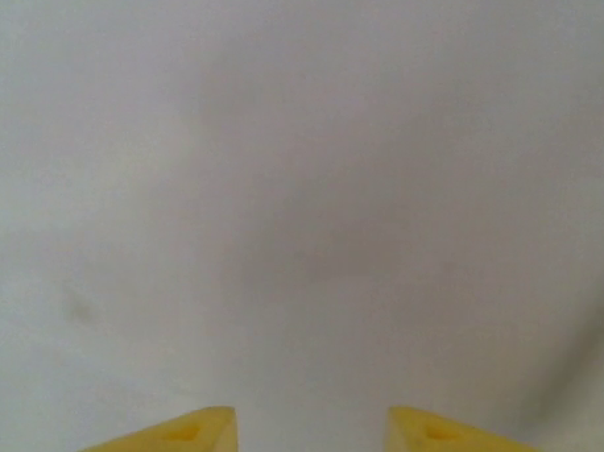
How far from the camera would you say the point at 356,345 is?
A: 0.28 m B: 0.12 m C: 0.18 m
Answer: B
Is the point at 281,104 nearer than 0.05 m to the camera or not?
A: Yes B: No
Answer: B
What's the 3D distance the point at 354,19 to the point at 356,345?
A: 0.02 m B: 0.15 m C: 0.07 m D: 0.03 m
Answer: C
